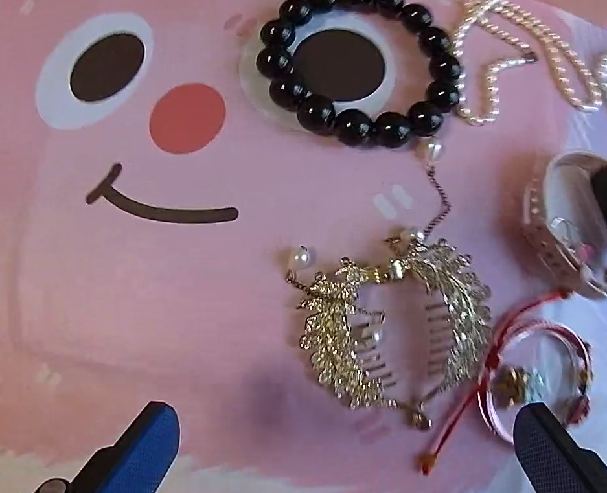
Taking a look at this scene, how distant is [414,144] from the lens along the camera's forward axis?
16.7 centimetres

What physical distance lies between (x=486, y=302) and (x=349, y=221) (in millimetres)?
70

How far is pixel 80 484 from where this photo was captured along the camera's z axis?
6.5cm

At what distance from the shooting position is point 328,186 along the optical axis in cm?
16.4

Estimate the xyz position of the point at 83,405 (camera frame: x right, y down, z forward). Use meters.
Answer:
(-0.103, 0.069, 0.152)

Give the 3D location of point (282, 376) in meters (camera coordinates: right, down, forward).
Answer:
(-0.009, 0.052, 0.155)

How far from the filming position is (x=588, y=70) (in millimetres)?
176

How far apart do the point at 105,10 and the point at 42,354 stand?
0.18 metres

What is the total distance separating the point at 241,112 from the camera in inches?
6.59

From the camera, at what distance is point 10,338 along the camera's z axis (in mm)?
155

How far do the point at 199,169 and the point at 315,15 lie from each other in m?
0.10

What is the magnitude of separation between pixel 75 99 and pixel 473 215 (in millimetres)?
199

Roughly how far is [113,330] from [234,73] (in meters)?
0.12

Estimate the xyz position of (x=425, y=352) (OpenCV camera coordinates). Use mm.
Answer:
(51, 44, 157)

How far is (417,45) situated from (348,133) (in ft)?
0.22

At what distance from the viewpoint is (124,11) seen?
0.17 meters

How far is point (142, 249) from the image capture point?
0.16 meters

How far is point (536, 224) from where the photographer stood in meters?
0.15
